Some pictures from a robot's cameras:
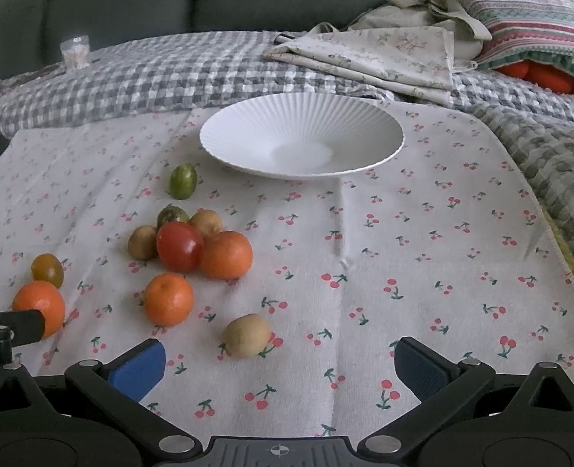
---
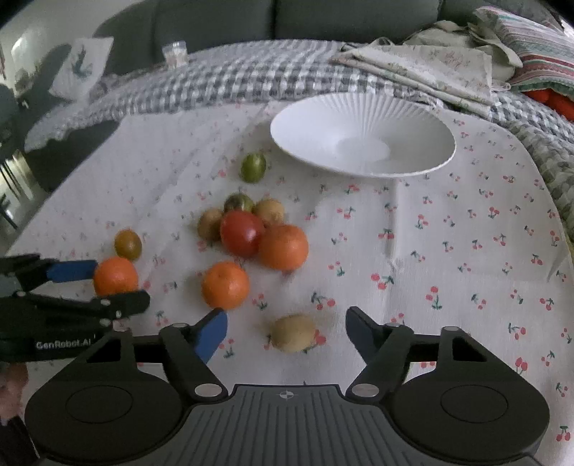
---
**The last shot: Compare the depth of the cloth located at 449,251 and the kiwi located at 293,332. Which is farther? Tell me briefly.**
That would be the cloth.

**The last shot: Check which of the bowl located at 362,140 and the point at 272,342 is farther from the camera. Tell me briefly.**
The bowl located at 362,140 lies farther out.

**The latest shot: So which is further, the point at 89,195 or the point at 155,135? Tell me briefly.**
Looks like the point at 155,135.

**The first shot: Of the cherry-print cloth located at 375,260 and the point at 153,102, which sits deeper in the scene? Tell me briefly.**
The point at 153,102 is more distant.

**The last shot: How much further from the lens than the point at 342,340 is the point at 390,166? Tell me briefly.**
The point at 390,166 is farther by 0.095 m.

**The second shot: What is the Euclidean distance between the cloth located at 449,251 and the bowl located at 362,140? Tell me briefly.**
approx 0.189 m

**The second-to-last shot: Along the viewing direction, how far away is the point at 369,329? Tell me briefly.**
Roughly 0.216 m from the viewpoint.

